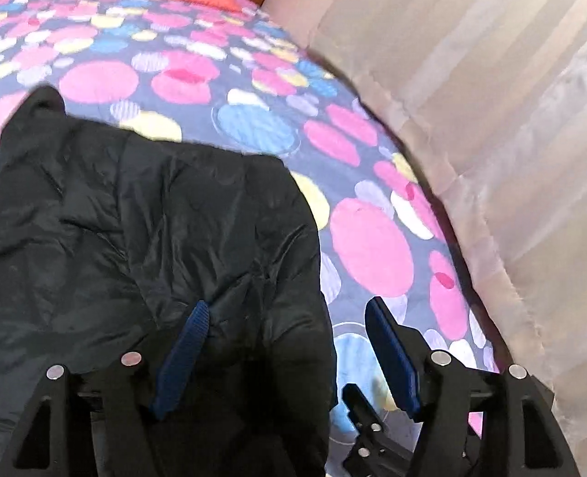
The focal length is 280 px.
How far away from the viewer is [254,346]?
21.5 cm

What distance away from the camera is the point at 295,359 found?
0.682 feet

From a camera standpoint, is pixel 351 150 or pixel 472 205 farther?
pixel 351 150

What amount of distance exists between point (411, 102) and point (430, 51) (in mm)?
155

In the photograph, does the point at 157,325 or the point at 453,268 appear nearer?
the point at 157,325

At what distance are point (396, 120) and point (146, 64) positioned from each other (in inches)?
24.04

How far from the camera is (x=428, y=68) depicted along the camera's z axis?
55.4cm

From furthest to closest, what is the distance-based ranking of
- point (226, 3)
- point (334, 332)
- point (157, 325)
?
point (226, 3) > point (334, 332) > point (157, 325)

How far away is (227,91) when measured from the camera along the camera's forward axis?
0.485 meters

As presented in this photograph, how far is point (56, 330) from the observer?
14.4 centimetres

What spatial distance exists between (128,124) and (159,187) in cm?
18.6

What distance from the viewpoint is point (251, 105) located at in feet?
1.608

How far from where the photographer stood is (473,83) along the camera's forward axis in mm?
465

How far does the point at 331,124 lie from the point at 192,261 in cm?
49.8

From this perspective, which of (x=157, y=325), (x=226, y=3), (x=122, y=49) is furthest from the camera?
(x=226, y=3)

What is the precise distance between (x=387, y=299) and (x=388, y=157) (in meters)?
0.409

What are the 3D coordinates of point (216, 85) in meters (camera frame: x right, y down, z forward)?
(-0.150, -0.300, 0.481)

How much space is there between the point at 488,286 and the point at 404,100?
0.497 metres

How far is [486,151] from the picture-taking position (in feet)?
1.489

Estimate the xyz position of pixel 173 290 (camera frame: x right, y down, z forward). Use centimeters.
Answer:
(-9.7, 4.2, 21.2)

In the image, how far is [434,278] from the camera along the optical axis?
0.451 m

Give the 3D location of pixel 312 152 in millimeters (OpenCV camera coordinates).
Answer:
(35, -150, 481)

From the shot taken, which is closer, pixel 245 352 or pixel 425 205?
pixel 245 352
